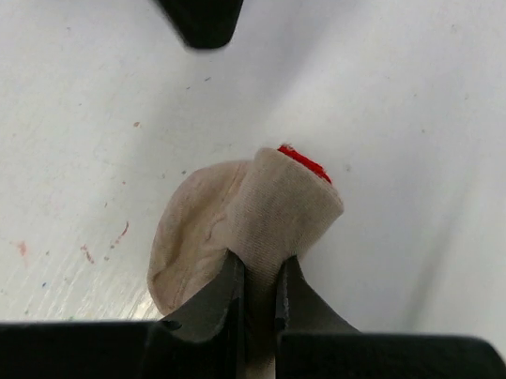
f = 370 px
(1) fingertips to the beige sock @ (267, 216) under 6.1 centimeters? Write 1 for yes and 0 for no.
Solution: 1
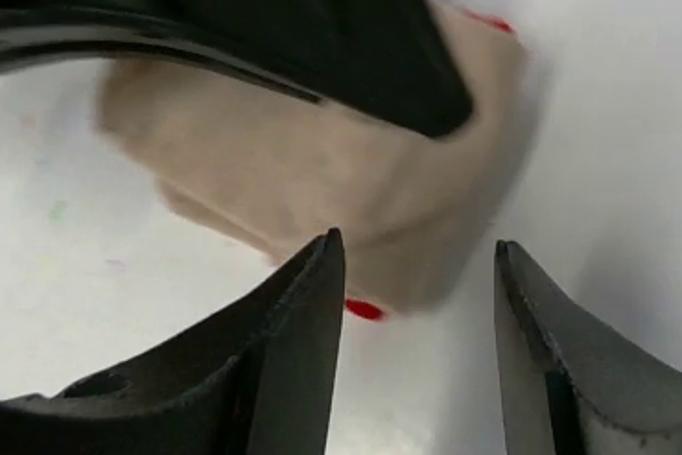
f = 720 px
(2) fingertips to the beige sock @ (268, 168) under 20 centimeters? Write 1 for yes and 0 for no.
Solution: 1
